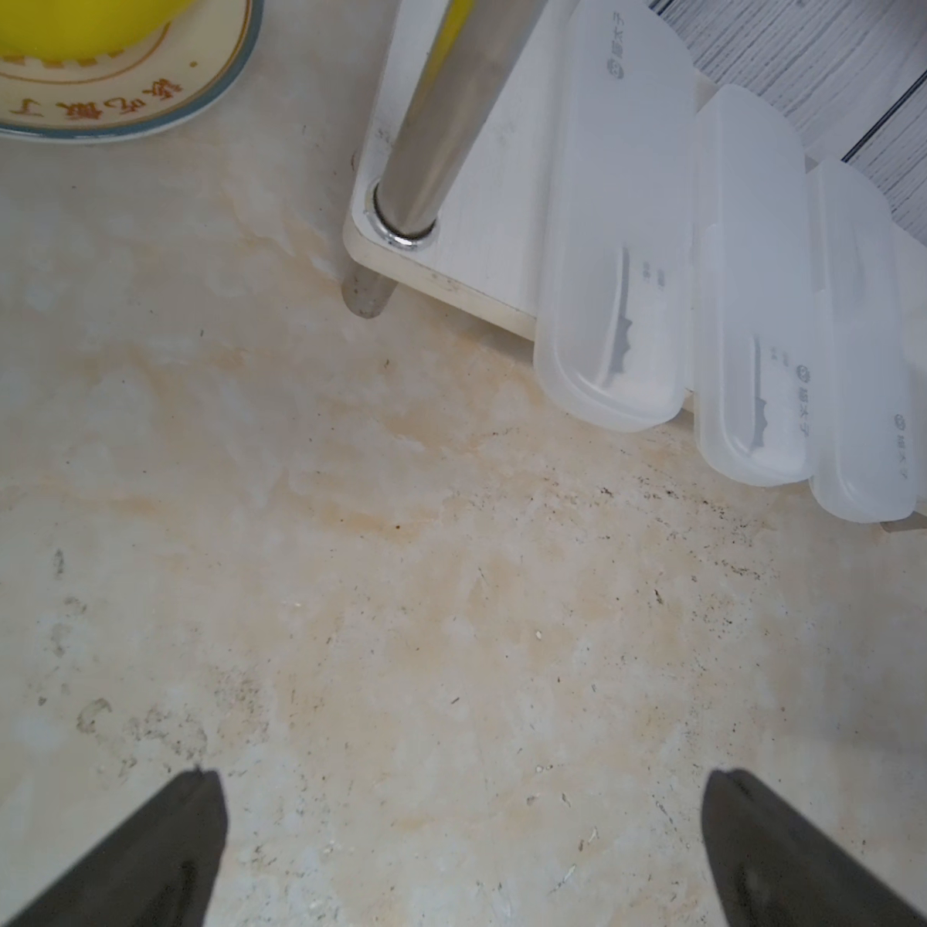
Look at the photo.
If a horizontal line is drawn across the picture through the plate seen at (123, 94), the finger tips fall below it.
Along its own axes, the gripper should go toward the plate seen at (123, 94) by 140 mm left and 130 mm up.
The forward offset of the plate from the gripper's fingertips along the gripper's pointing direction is 210 mm.
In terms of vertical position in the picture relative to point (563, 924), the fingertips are further up.
